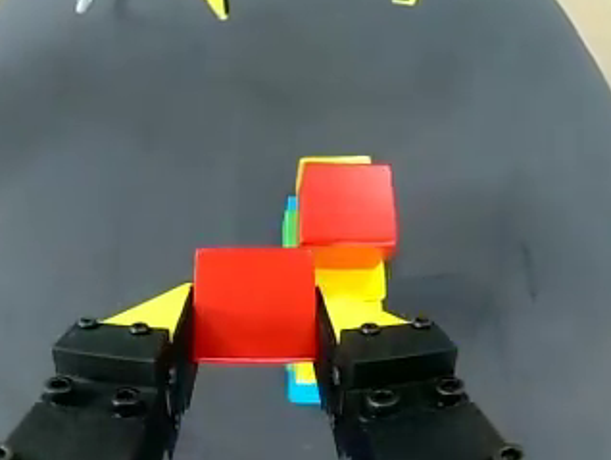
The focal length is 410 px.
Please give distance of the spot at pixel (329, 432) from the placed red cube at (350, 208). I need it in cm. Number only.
14.4
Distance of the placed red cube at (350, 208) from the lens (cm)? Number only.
12.7
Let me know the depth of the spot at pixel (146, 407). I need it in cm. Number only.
6.9
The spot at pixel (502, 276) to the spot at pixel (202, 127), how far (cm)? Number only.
22.8
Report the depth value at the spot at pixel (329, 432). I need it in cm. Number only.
20.7
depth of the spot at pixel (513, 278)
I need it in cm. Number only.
24.4
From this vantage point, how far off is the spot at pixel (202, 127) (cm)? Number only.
27.1
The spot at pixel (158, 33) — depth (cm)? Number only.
30.3
